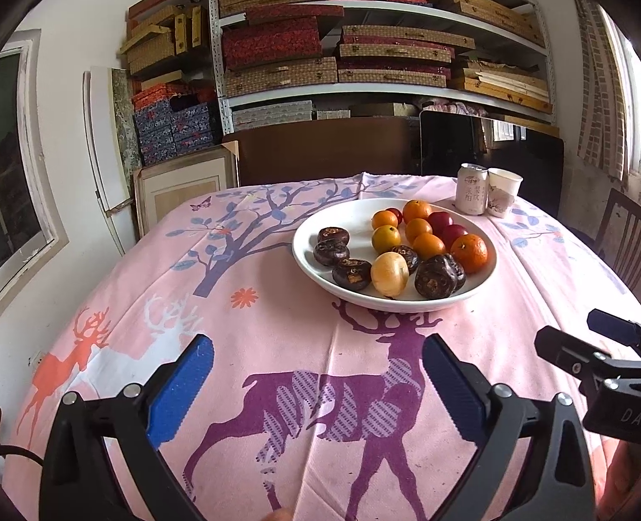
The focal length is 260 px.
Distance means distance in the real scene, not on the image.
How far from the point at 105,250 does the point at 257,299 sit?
1.269 m

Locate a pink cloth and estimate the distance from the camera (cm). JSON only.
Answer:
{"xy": [279, 333], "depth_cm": 22.9}

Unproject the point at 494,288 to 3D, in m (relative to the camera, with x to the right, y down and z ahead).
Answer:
(0.204, 0.032, 0.249)

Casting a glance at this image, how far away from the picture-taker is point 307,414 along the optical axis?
161 mm

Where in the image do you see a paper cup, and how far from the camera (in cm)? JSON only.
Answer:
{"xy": [502, 192], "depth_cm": 37.2}

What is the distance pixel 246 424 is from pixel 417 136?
1.228 meters

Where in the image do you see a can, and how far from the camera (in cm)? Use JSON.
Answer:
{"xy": [471, 193], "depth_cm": 39.9}

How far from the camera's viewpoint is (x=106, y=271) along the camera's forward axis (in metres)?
0.988

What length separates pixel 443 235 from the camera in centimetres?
30.3

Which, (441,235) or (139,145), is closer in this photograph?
(441,235)

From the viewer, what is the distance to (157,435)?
0.178 ft

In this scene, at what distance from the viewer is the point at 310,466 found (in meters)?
0.126

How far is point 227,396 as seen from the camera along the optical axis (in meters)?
0.173

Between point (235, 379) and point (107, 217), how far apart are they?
135.3cm

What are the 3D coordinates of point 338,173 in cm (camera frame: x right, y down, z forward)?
(8.1, -40.3, 114.0)

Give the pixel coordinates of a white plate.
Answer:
[308, 258]

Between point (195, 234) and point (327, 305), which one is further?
point (195, 234)

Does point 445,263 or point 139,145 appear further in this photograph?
point 139,145

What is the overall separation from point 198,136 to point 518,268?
56.28 inches

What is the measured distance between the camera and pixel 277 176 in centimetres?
115.5

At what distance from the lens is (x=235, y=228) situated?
1.429 feet
